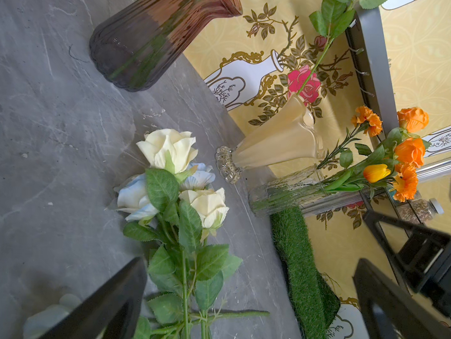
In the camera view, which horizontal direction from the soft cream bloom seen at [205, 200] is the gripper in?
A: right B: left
A

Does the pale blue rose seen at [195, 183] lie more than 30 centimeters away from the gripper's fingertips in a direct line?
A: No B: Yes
A

